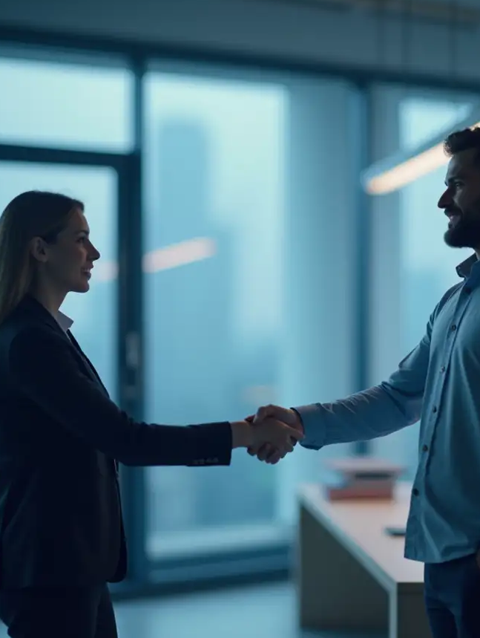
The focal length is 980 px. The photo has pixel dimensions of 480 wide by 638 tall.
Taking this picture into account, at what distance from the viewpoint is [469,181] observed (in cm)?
203

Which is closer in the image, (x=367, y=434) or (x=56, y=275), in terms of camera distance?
(x=56, y=275)

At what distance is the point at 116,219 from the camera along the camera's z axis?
4.93 meters

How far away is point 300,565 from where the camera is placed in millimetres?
4363

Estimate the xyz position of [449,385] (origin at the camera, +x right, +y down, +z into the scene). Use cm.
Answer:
(43, 14, 198)

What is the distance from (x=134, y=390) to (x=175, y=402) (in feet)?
0.96

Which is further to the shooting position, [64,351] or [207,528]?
[207,528]

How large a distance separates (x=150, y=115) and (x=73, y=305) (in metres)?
1.06

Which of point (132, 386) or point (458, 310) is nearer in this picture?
point (458, 310)

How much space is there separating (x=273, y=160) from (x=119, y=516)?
144 inches

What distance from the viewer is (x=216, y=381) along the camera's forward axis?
5261 millimetres

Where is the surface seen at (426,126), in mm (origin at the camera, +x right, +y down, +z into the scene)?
(1116, -1147, 5828)

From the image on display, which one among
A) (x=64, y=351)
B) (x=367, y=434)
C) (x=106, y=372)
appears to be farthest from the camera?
(x=106, y=372)

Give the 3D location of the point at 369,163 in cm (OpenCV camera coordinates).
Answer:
(73, -88, 555)

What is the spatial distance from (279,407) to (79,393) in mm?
719

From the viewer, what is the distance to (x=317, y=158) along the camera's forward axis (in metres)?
5.45

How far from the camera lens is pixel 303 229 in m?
5.44

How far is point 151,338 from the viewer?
5.08 metres

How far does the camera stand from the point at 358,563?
4364 mm

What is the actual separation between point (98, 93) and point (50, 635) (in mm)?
3519

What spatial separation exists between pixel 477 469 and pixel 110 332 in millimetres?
3256

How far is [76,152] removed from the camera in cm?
478

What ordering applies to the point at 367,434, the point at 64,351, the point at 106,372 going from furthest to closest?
1. the point at 106,372
2. the point at 367,434
3. the point at 64,351
